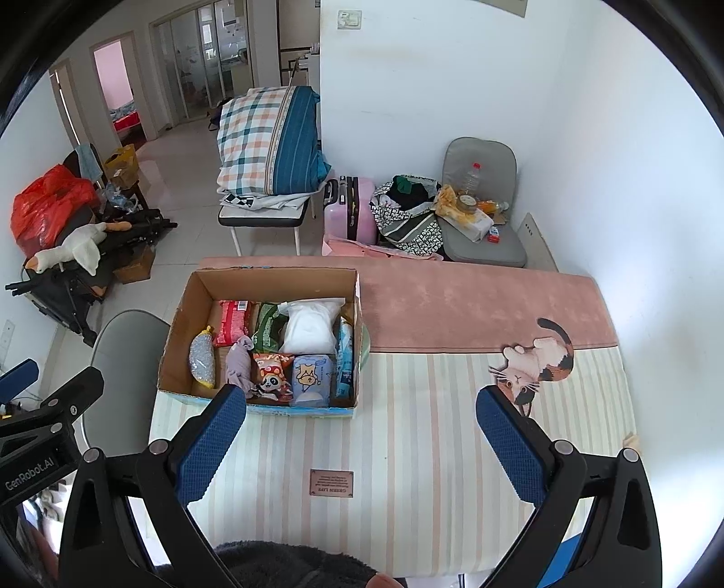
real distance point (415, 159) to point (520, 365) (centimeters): 108.3
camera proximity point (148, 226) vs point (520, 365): point (520, 365)
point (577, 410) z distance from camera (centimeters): 48.1
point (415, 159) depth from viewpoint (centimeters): 120.8
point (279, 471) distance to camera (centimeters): 41.9
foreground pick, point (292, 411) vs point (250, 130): point (292, 411)
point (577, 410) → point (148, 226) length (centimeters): 237.9
